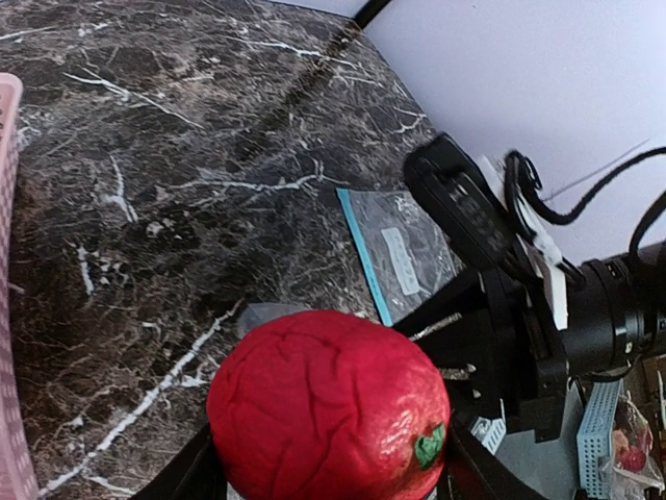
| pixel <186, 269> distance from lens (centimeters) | 28.6 |
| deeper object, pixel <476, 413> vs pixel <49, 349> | pixel <49, 349> |
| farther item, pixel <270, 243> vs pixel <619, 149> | pixel <619, 149> |
